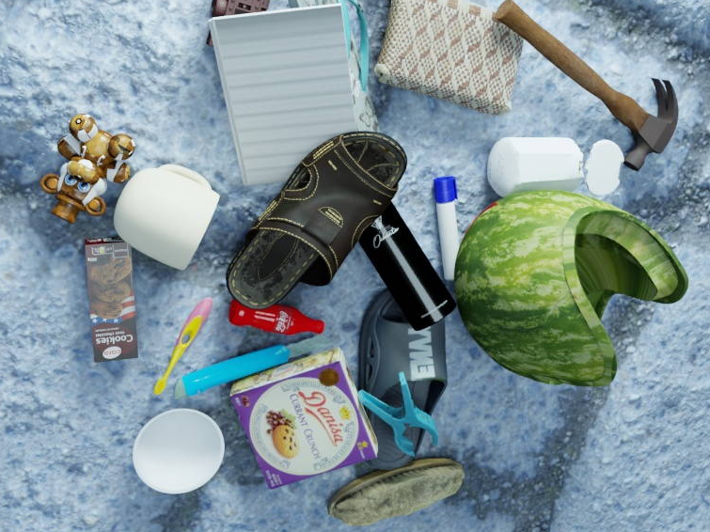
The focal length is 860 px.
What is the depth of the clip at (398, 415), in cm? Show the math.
Edge pixels: (359, 391), (437, 444)
True size across the view ≈ 11.8 cm
Size in the image = √((437 − 359)² + (444 − 391)²) = 94 px
Depth = focal length × true size ÷ size in the image = 860 × 11.8 ÷ 94 = 108.0 cm
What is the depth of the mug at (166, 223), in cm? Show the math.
Edge pixels: (186, 167), (143, 253)
True size across the view ≈ 10.9 cm
Size in the image = √((186 − 143)² + (253 − 167)²) = 96 px
Depth = focal length × true size ÷ size in the image = 860 × 10.9 ÷ 96 = 97.6 cm
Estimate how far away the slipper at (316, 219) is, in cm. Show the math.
Edge pixels: (386, 135), (250, 308)
True size across the view ≈ 25.1 cm
Size in the image = √((386 − 250)² + (308 − 135)²) = 220 px
Depth = focal length × true size ÷ size in the image = 860 × 25.1 ÷ 220 = 98.1 cm
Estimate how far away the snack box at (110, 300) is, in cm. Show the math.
Edge pixels: (106, 238), (118, 360)
True size across the view ≈ 14.3 cm
Size in the image = √((118 − 106)² + (360 − 238)²) = 123 px
Depth = focal length × true size ÷ size in the image = 860 × 14.3 ÷ 123 = 100.0 cm
